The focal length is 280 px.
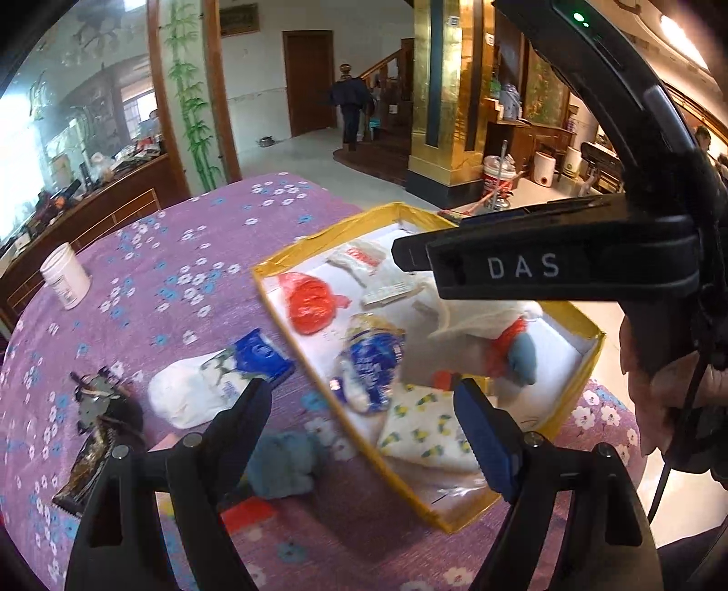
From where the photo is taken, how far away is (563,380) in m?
0.214

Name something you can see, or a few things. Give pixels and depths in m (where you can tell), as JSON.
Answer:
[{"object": "yellow-rimmed box", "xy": [319, 364]}, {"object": "cream cloth", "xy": [482, 313], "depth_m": 0.234}, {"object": "blue-grey cloth", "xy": [287, 464], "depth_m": 0.161}]

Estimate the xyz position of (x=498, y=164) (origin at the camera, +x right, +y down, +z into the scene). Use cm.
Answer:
(110.3, -115.4, 186.7)

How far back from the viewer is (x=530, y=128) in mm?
2074

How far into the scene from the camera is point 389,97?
281.7 centimetres

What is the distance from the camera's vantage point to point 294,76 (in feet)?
10.953

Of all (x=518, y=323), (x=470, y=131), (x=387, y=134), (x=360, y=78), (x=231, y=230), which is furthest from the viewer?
(x=387, y=134)

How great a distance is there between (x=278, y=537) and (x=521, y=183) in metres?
3.413

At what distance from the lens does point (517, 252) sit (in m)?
0.063

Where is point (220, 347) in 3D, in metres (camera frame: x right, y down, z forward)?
(-0.153, 0.044, 0.270)

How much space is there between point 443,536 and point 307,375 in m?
0.183

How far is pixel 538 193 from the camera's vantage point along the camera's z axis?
2423 millimetres

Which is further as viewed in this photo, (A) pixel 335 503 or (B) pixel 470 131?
(B) pixel 470 131

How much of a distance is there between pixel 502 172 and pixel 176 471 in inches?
96.13

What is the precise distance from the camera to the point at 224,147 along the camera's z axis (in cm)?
100.2

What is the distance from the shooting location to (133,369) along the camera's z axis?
0.244 meters

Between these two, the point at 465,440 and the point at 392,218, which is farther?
the point at 392,218

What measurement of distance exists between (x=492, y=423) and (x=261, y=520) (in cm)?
18.7
